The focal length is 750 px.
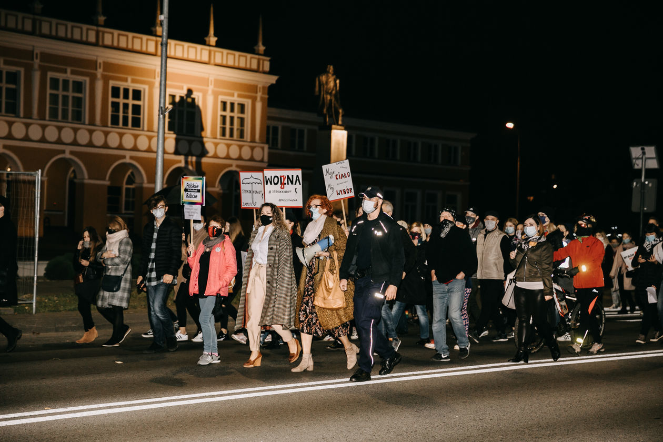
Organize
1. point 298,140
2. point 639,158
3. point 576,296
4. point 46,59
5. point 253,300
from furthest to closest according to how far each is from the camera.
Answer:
point 298,140
point 46,59
point 639,158
point 576,296
point 253,300

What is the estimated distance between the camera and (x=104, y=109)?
34.6 meters

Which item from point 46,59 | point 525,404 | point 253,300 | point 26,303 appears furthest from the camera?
point 46,59

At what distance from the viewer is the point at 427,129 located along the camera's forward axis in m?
54.8

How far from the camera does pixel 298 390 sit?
7.76m

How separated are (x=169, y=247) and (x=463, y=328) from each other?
401 centimetres

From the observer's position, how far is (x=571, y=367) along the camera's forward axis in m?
9.51

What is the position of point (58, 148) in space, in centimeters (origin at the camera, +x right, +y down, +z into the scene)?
(-1216, -325, 3341)

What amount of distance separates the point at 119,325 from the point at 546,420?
636cm

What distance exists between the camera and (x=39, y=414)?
650cm

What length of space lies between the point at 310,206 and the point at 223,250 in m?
1.27

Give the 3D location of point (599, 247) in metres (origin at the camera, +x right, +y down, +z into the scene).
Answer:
(3.84, 0.37, 10.76)

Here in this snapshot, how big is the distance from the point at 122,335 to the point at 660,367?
7314 mm

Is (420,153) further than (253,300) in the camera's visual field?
Yes

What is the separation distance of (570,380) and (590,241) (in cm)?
280

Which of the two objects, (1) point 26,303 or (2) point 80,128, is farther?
(2) point 80,128

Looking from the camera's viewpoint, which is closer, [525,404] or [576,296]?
[525,404]

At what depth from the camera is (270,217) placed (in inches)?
356

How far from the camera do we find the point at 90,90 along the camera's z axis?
34.2 m

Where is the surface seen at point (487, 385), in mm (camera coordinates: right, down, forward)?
(1707, 1799, 8203)

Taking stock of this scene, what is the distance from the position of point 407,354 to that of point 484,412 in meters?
3.36

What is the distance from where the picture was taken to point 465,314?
11.0 metres

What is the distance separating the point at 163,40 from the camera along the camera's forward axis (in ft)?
60.7
